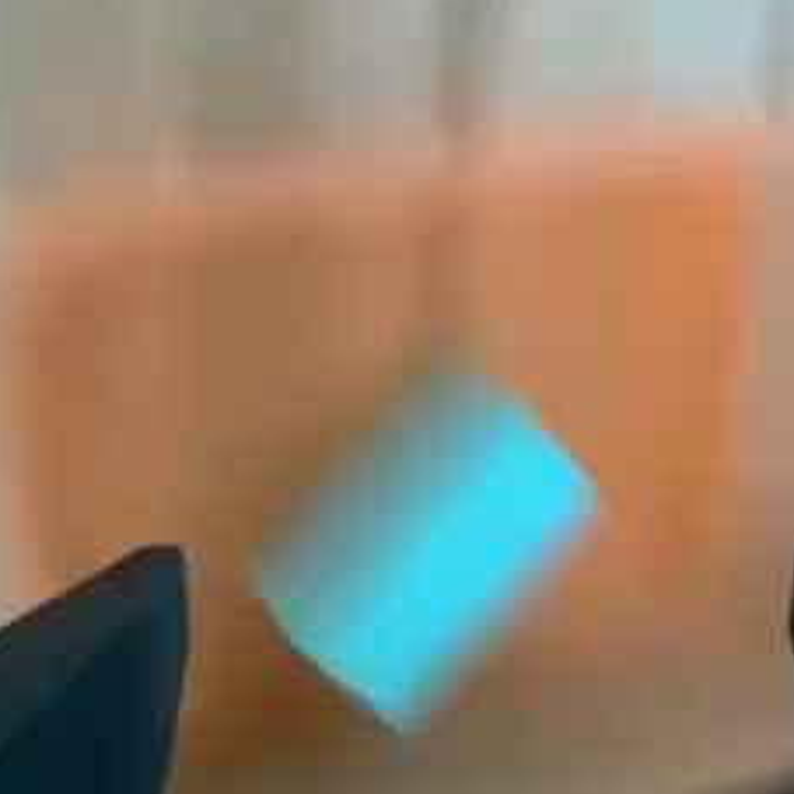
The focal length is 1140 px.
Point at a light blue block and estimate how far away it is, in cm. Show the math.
Position in the image: (431, 540)
Endpoints: (323, 665), (538, 421)
Apparent size = sqrt((538 - 323)^2 + (665 - 421)^2) = 325 px
Physical size ≈ 6.2 cm
Depth = focal length * physical size / apparent size = 1140 * 6.2 / 325 = 21.7 cm
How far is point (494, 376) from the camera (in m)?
0.250
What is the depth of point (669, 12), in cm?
24.2
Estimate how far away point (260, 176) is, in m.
0.214
